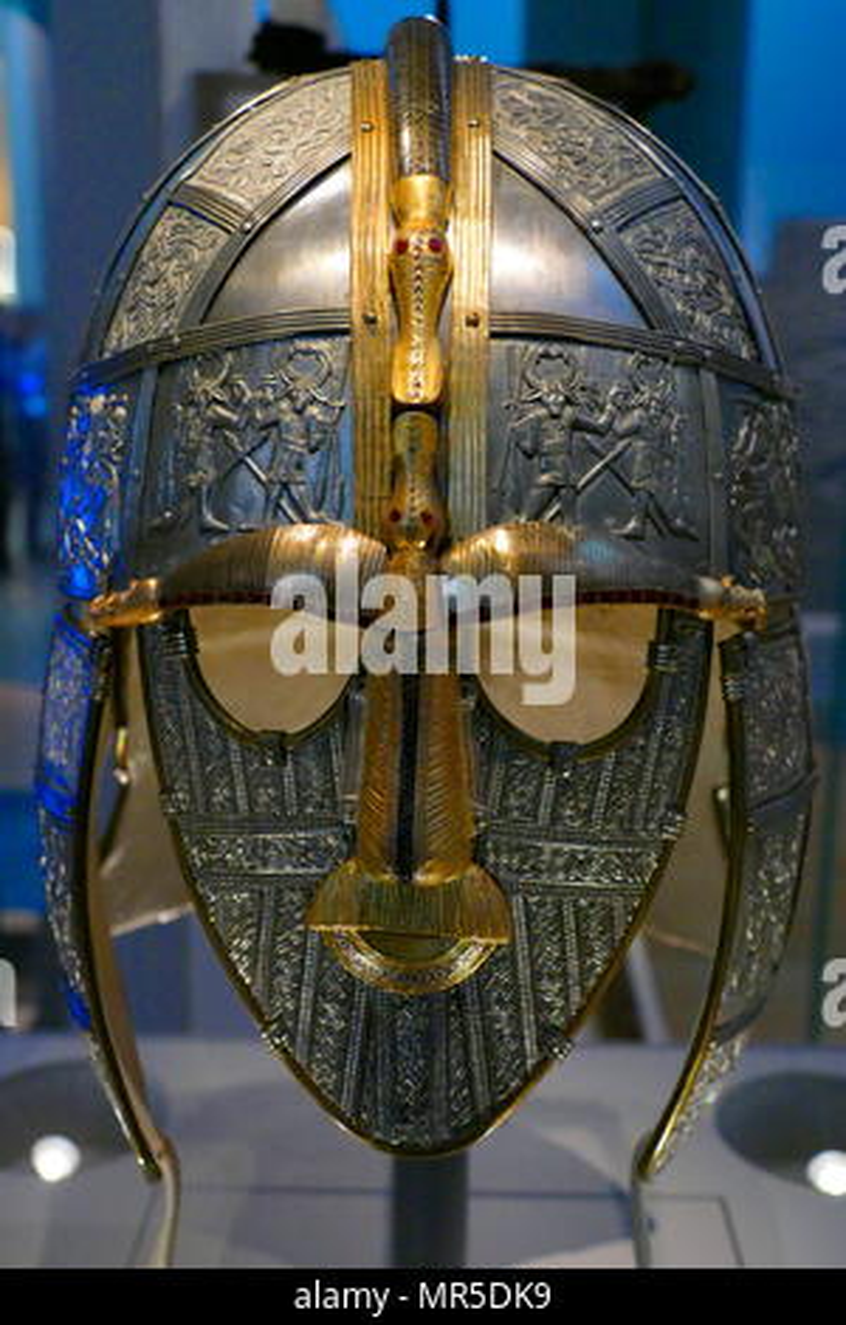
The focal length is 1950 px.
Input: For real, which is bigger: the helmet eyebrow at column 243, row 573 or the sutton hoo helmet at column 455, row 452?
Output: The sutton hoo helmet.
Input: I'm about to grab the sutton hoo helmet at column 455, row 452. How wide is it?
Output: ~21.0 cm.
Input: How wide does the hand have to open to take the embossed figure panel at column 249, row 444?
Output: ~5.9 cm.
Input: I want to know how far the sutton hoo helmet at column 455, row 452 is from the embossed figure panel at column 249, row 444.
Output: ~6.0 cm.
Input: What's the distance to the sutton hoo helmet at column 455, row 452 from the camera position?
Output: ~53.3 cm.
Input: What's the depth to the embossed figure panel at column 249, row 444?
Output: ~54.8 cm.
